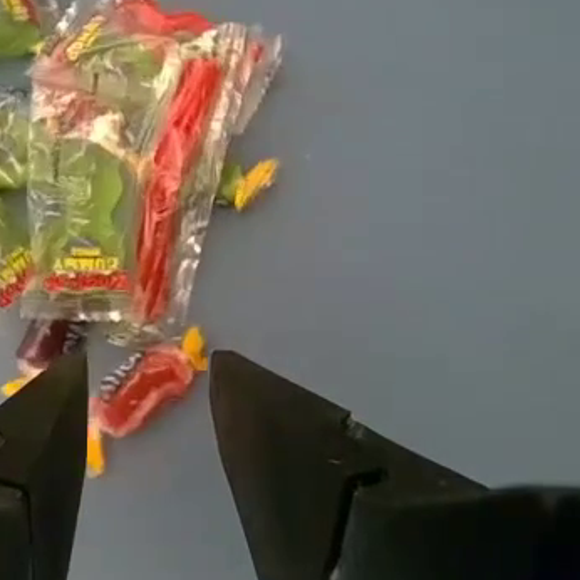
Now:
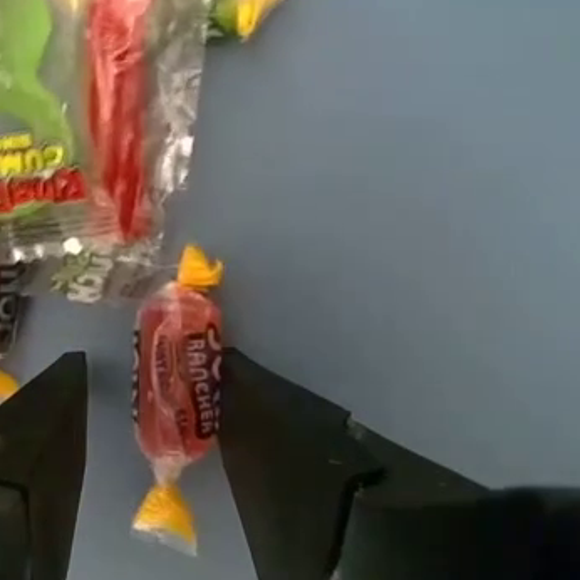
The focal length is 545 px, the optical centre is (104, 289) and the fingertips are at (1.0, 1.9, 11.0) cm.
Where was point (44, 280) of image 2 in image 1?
[96, 332]
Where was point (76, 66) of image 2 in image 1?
[134, 214]
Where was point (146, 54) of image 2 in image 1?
[176, 211]
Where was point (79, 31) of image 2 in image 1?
[139, 195]
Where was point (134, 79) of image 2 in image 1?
[167, 225]
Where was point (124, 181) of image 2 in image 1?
[153, 283]
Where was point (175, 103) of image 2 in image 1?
[189, 241]
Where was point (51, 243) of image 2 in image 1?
[102, 313]
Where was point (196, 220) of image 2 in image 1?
[198, 317]
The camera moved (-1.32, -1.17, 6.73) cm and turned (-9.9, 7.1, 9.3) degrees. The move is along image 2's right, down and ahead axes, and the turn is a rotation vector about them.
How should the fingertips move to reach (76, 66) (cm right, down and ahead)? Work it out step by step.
In image 1: (134, 214)
Lens distortion: small
Corrected for the turn = (134, 214) rotated by (9.9, -7.1, -9.3) degrees = (45, 116)
Parallax in y = 116 - 66 = 50 px
Pixels from centre = 116 - 289 = -173 px
Depth = (focal length · move down - pixels from centre · move ahead) / parallax = (545 · (-1.17) - (-173) · 6.73) / 50 = (-637.65 - (-1164.29)) / 50 = 526.64 / 50 = 10.5 cm
Right of the camera = (x - centre x) · depth / focal length = (76 - 104) · 10.5 / 545 = -0.5 cm
Down from the camera = (y - centre y) · depth / focal length = (66 - 289) · 10.5 / 545 = -4.3 cm
From the fingertips = (right, down, depth) - fingertips = (-0.5, -4.3, 10.5) - (1.0, 1.9, 11.0) = (-1.5, -6.2, -0.5) cm
Between the fingers? no
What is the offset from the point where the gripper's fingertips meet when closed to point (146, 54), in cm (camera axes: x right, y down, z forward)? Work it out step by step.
In image 1: (176, 211)
Lens distortion: small
Corrected for the turn = (176, 211) rotated by (9.9, -7.1, -9.3) degrees = (88, 107)
Parallax in x = 88 - 146 = -58 px
Pixels from centre = 88 - 104 = -16 px
Depth = (focal length · move right - pixels from centre · move ahead) / parallax = (545 · (-1.32) - (-16) · 6.73) / (-58) = (-719.4 - (-107.68)) / (-58) = -611.72 / (-58) = 10.5 cm
Right of the camera = (x - centre x) · depth / focal length = (146 - 104) · 10.5 / 545 = 0.8 cm
Down from the camera = (y - centre y) · depth / focal length = (54 - 289) · 10.5 / 545 = -4.5 cm
From the fingertips = (right, down, depth) - fingertips = (0.8, -4.5, 10.5) - (1.0, 1.9, 11.0) = (-0.2, -6.4, -0.5) cm
Between the fingers? no
